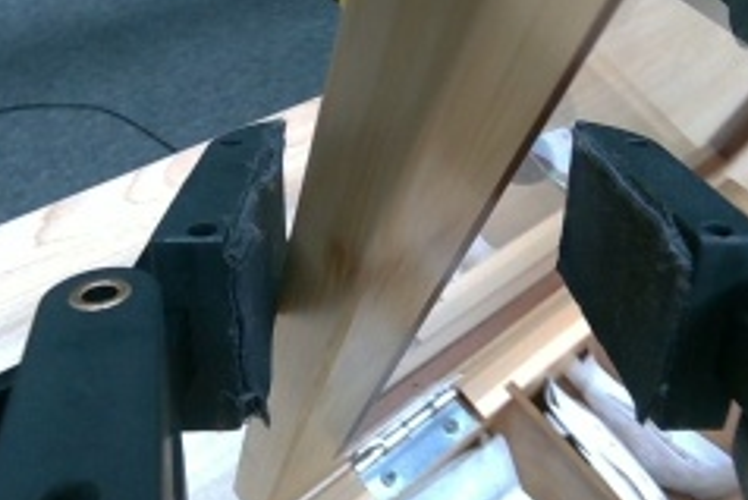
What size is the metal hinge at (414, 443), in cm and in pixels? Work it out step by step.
Physical size ~ 3.6 cm
Endpoints: (367, 483), (463, 402)
Apparent size = sqrt((463 - 367)**2 + (483 - 402)**2) = 126 px
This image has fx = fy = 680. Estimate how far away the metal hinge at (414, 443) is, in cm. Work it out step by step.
Depth = focal length * physical size / apparent size = 680 * 3.6 / 126 = 19.4 cm
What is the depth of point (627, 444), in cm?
22.9
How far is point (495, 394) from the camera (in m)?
0.198
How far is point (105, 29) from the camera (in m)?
1.369
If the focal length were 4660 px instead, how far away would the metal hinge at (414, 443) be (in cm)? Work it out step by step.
Depth = focal length * physical size / apparent size = 4660 * 3.6 / 126 = 133.1 cm
